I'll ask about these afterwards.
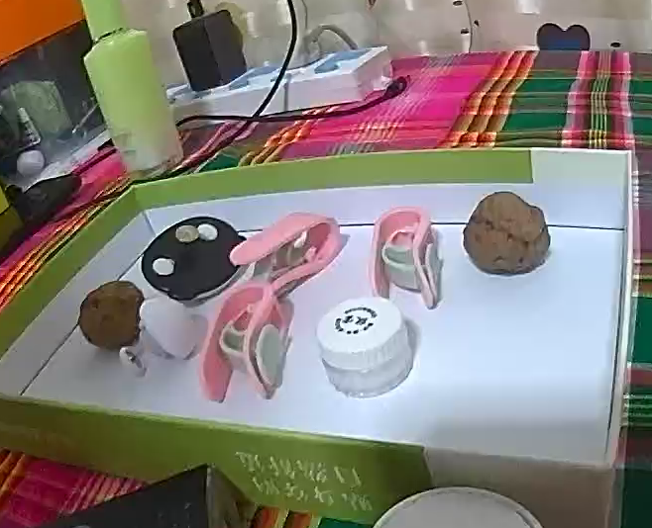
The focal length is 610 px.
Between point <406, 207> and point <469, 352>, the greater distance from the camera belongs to point <406, 207>.
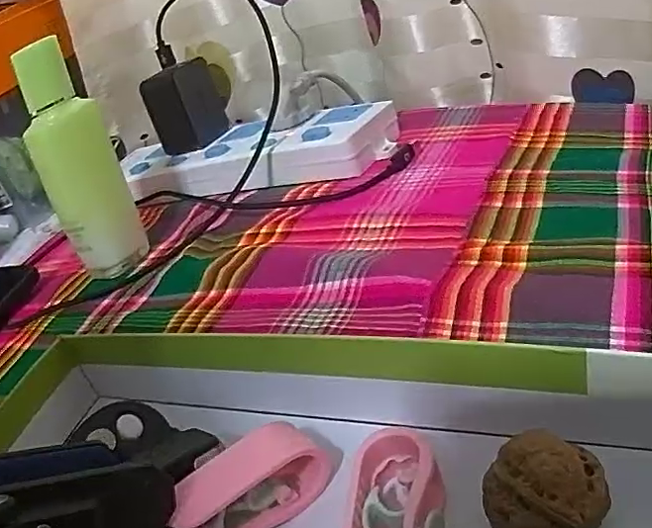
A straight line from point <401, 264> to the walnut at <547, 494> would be 15.5 centimetres long.
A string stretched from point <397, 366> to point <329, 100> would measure 33.4 centimetres.
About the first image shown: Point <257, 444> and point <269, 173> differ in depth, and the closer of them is point <257, 444>.
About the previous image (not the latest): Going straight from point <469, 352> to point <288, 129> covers 28.7 centimetres.
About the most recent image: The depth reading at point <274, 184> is 40.0 centimetres.
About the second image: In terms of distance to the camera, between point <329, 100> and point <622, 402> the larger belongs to point <329, 100>.
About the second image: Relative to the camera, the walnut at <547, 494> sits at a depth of 11.7 centimetres.
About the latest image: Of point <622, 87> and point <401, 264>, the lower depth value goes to point <401, 264>.
